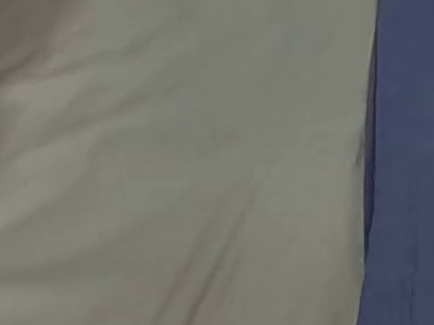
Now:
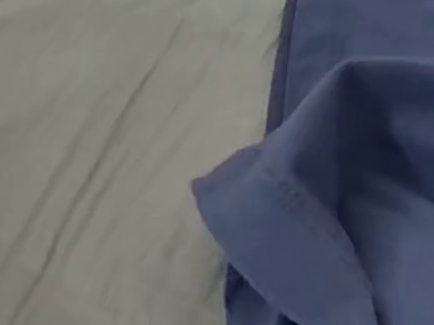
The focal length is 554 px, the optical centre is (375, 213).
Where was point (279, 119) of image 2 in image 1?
[373, 222]
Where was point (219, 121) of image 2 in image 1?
[321, 229]
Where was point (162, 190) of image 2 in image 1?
[278, 281]
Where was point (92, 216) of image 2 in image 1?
[222, 295]
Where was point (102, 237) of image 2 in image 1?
[231, 311]
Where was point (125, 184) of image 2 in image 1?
[246, 270]
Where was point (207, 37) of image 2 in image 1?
[300, 153]
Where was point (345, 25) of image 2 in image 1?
[408, 142]
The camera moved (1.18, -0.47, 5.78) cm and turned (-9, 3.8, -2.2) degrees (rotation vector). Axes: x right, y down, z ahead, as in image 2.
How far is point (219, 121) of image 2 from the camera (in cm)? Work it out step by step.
In image 1: (321, 229)
Lens distortion: too large to triangulate
Depth by eye ≈ 18.2 cm
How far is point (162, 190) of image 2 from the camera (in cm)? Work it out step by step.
In image 1: (278, 281)
Lens distortion: too large to triangulate
Depth by eye ≈ 17.0 cm
